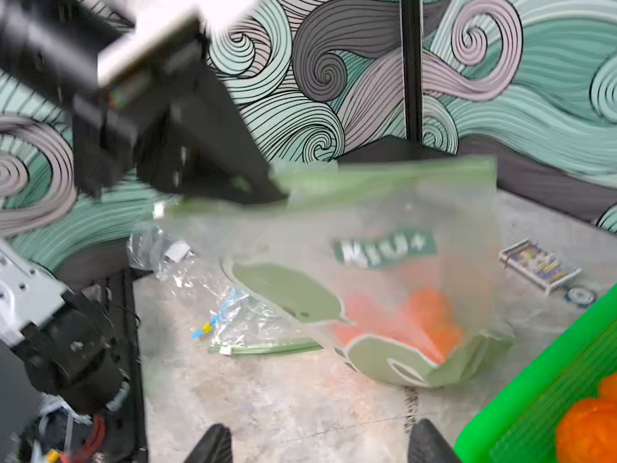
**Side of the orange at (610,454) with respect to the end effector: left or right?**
right

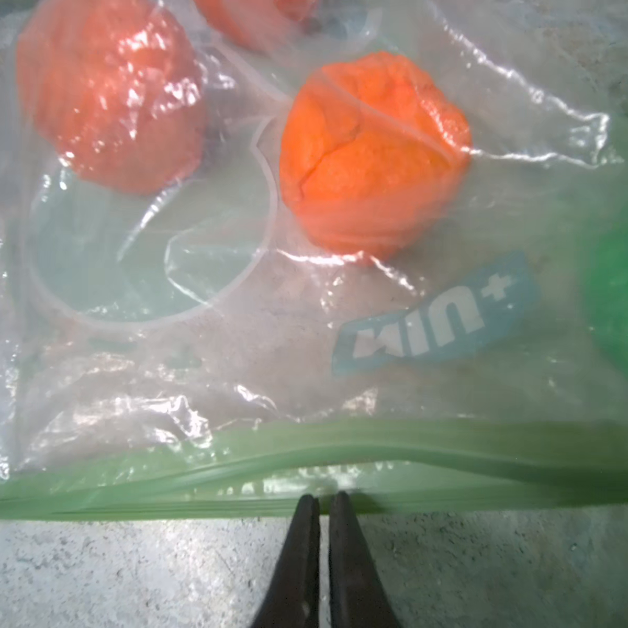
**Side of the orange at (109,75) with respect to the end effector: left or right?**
left

